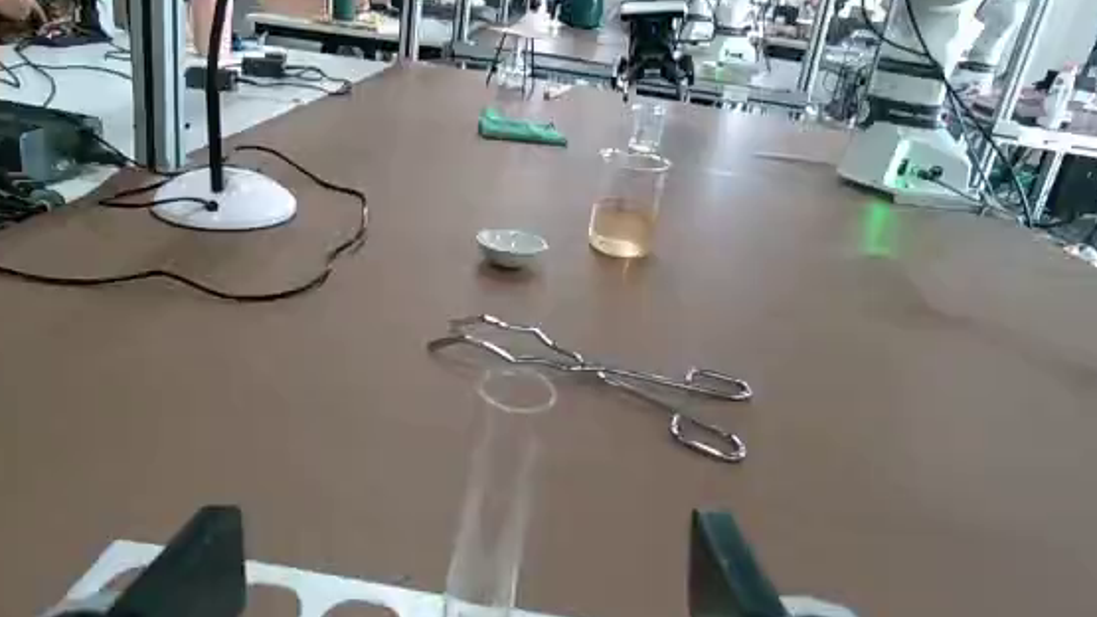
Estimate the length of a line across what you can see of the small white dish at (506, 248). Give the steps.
Physical size ~ 6.1 cm
Opposite edges: (481, 250), (546, 250)
Size in the image = 546 - 481 = 65 px
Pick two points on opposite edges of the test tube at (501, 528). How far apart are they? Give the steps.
Physical size ~ 2.0 cm
Opposite edges: (458, 521), (526, 532)
Size in the image = sqrt((526 - 458)**2 + (532 - 521)**2) = 69 px
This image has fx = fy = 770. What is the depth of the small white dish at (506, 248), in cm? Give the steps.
Depth = focal length * physical size / size in the image = 770 * 6.1 / 65 = 72.3 cm
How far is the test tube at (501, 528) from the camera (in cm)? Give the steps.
Depth = focal length * physical size / size in the image = 770 * 2.0 / 69 = 22.3 cm
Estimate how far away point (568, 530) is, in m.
0.40
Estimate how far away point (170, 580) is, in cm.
11.2
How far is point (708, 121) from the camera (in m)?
1.69
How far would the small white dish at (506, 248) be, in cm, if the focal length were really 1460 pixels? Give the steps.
Depth = focal length * physical size / size in the image = 1460 * 6.1 / 65 = 137.0 cm
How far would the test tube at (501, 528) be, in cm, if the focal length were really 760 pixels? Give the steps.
Depth = focal length * physical size / size in the image = 760 * 2.0 / 69 = 22.0 cm
